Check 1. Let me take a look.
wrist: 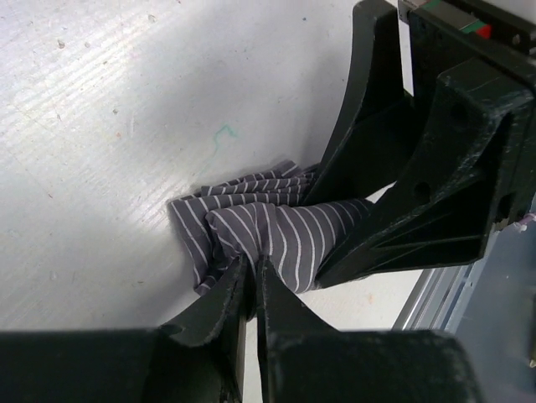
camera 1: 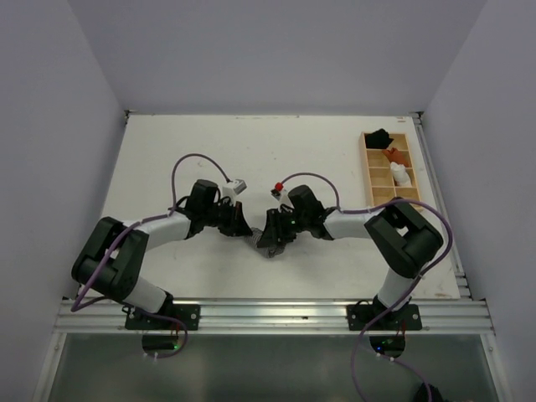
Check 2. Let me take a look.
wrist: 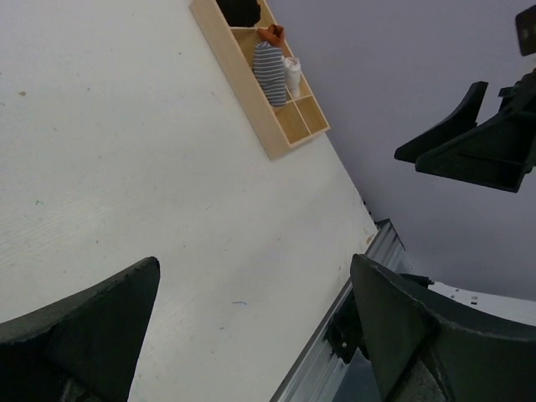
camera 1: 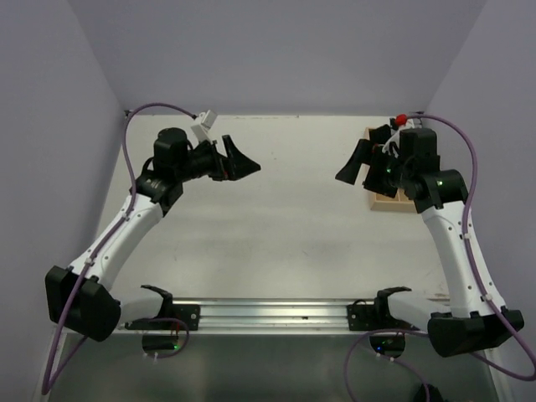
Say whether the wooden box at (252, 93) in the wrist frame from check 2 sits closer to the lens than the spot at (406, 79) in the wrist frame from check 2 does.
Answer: Yes.
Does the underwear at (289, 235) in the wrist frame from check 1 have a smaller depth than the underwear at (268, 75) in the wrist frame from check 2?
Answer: Yes.
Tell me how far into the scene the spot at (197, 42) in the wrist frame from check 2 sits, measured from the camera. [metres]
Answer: 0.559
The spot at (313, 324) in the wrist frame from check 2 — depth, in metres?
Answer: 0.553
